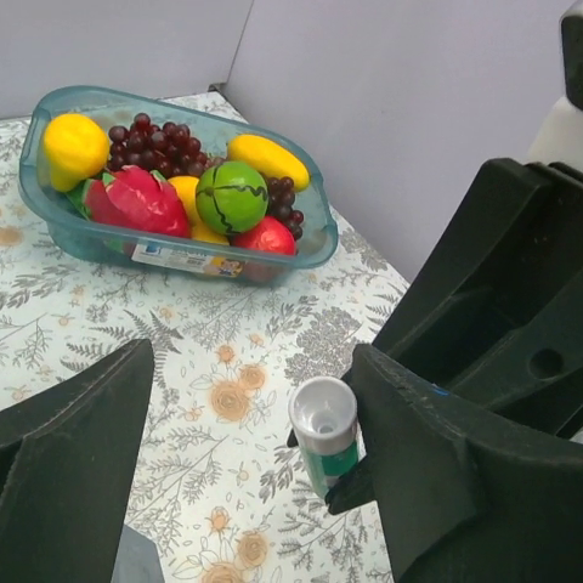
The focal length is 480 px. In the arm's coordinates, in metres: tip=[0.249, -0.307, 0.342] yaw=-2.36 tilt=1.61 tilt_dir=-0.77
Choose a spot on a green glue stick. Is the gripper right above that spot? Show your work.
Green glue stick: at (322, 406)
Spot straight below the gripper: (97, 569)
Offset right in the image ~ 0.021 m
Offset up in the image ~ -0.015 m (measured in the arm's xy plane; from this camera angle, the point appears above the landing spot)
Image right, in the arm's axes = (cos(yaw), sin(yaw)) = (cos(-2.36), sin(-2.36)) = (-0.710, -0.704)
Image up, in the arm's axes = (-sin(yaw), cos(yaw)) = (0.704, -0.710)
Move = offset right * image right + offset up * image up = 0.021 * (-0.710, -0.704) + (-0.015) * (0.704, -0.710) = (-0.025, -0.004) m
New position = tip + move = (0.249, -0.307) + (-0.025, -0.004) = (0.224, -0.311) m
Length of the move = sqrt((-0.025)**2 + (-0.004)**2) = 0.025 m
Lined up (within 0.02 m)? 0.025 >= 0.02, so no
